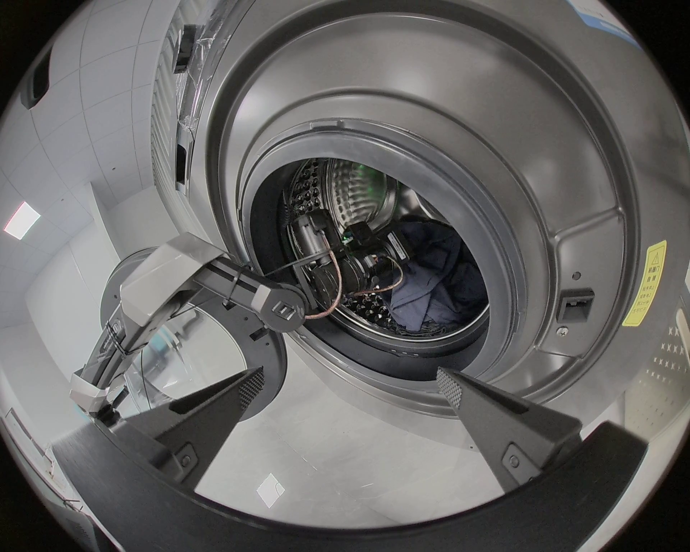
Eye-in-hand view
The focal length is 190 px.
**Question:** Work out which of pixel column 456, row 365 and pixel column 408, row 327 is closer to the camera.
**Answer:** pixel column 456, row 365

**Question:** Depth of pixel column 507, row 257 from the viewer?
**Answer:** 7.8 centimetres

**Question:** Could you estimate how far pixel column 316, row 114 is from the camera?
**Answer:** 9.1 centimetres

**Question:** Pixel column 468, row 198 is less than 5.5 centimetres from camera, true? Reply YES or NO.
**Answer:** NO

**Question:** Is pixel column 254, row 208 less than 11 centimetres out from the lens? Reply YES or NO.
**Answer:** NO

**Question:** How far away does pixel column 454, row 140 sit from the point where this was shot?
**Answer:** 6.5 centimetres

